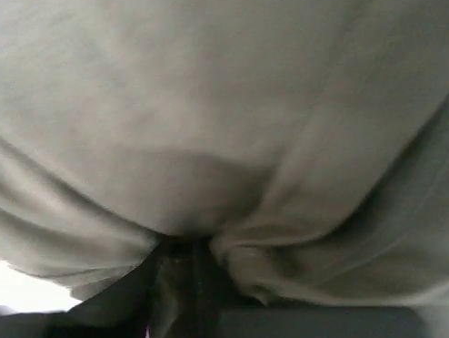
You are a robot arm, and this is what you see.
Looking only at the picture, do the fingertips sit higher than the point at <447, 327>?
Yes.
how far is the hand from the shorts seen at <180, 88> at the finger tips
7.1 cm.
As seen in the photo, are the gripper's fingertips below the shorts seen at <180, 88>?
Yes.
